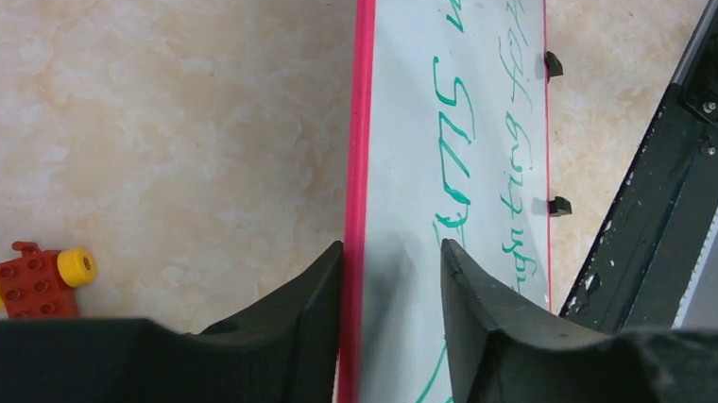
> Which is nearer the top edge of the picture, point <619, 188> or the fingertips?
Point <619, 188>.
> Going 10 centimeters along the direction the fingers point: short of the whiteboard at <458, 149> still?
No.
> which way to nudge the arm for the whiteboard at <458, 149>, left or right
Right.
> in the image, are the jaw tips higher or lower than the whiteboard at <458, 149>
Lower.
